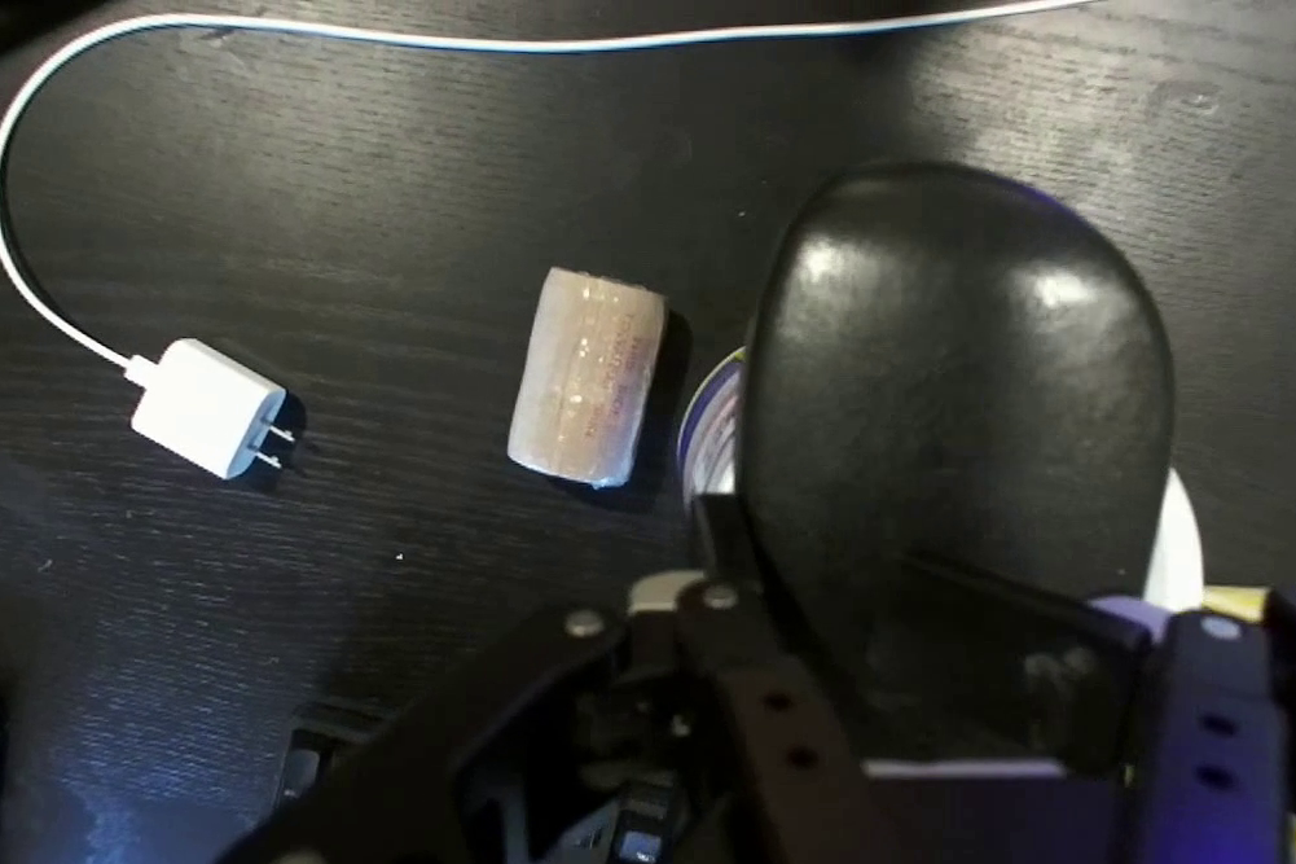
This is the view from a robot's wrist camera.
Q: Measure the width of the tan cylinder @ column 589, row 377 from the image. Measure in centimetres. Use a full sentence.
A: The width across the tan cylinder @ column 589, row 377 works out to 5.0 centimetres.
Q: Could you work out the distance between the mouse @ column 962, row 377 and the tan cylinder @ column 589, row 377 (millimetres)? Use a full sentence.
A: In the real scene, the mouse @ column 962, row 377 and the tan cylinder @ column 589, row 377 are separated by 224 millimetres, point to point.
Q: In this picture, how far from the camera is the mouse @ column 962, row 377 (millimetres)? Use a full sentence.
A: Seen from the camera, the mouse @ column 962, row 377 lies at a depth of 149 millimetres.
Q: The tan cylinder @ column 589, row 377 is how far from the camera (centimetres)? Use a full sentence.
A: Along the camera's viewing axis, the tan cylinder @ column 589, row 377 is 36.1 centimetres out.
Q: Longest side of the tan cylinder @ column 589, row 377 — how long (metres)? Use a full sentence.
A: The physical length of the tan cylinder @ column 589, row 377 comes to roughly 0.077 metres.
